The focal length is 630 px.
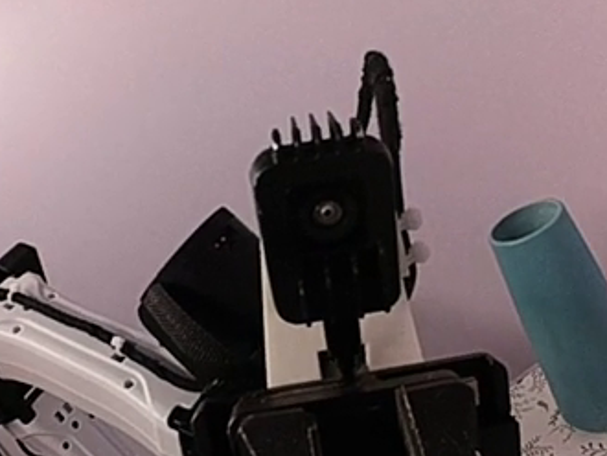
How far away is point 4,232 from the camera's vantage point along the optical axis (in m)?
0.653

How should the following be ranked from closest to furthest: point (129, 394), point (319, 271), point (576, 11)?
point (319, 271), point (129, 394), point (576, 11)

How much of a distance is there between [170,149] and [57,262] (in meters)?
0.177

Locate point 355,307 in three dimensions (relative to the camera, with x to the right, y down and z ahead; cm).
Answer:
(1.4, 2.2, 16.9)

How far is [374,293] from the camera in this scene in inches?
6.59

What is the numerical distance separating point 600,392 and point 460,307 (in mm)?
237

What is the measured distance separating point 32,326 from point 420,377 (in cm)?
28.4

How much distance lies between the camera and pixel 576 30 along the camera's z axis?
67.4cm

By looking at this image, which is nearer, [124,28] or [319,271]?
[319,271]

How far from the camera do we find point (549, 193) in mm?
706

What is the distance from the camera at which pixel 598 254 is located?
0.726 meters

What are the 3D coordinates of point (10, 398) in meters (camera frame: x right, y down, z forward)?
(-0.219, 0.119, 0.418)

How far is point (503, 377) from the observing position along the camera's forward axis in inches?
7.33

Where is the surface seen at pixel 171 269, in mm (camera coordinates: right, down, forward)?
(-54, 16, 254)

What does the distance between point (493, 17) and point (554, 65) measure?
0.093 metres

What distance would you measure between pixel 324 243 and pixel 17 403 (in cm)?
36.2

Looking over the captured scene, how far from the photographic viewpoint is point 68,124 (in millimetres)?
641

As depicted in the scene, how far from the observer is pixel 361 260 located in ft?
0.537

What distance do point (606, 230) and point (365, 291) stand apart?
2.170 ft

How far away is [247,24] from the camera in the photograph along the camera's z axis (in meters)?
0.641

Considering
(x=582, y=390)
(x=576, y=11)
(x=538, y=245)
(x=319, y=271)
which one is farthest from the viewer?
(x=576, y=11)

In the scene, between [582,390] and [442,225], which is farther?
[442,225]

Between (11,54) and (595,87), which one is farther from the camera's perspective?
(595,87)
